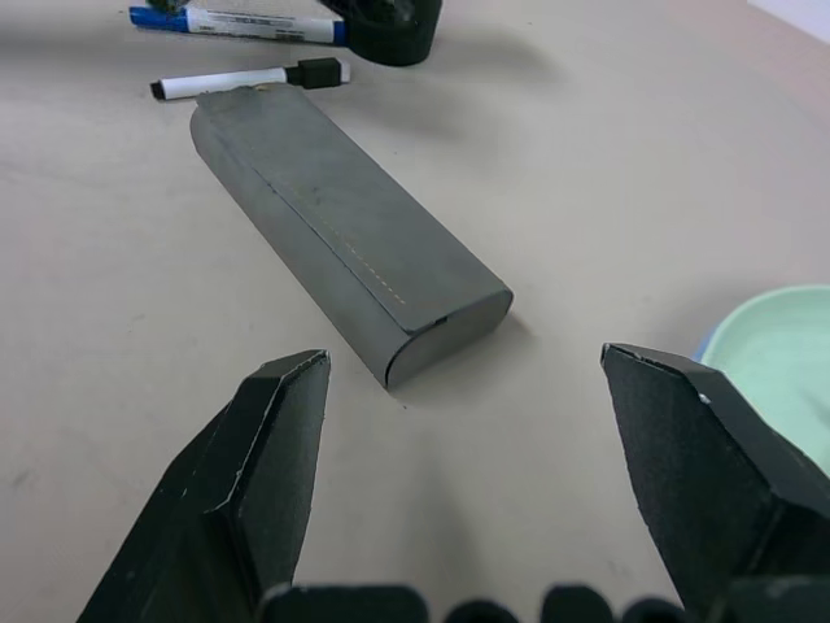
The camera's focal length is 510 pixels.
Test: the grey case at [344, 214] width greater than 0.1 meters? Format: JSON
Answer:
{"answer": false}
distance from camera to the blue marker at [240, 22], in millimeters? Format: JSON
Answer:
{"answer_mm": 286}
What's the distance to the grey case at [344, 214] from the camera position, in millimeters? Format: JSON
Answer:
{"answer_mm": 174}
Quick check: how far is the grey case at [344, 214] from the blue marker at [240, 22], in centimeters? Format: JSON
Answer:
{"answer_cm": 18.7}
